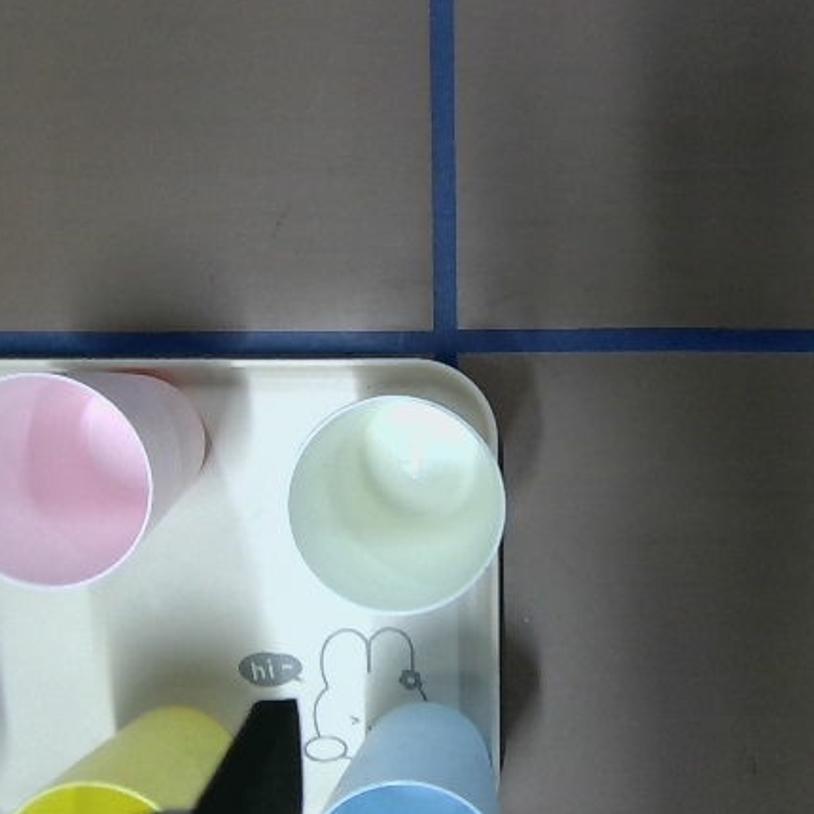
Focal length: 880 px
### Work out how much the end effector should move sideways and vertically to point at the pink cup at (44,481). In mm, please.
199 mm to the left and 4 mm up

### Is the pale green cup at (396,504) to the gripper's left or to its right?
Left

